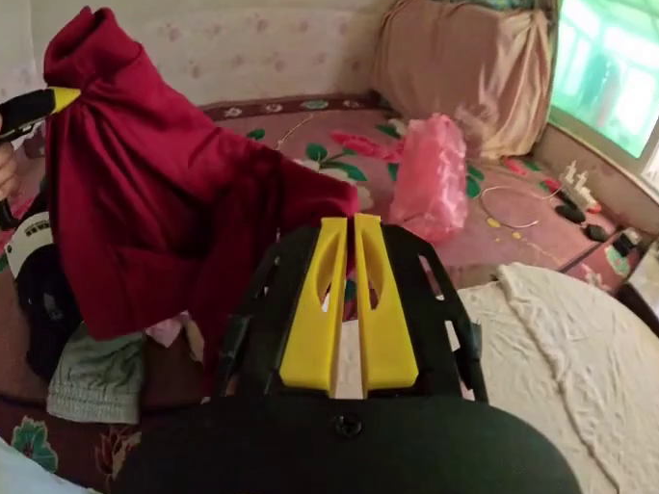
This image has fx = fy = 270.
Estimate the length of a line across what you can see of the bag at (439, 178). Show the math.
Physical size ≈ 19.5 cm
Edges: (398, 171), (466, 184)
Apparent size = sqrt((466 - 398)^2 + (184 - 171)^2) = 69 px
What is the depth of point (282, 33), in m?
1.237
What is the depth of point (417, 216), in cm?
69.5
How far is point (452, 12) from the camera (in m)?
1.067
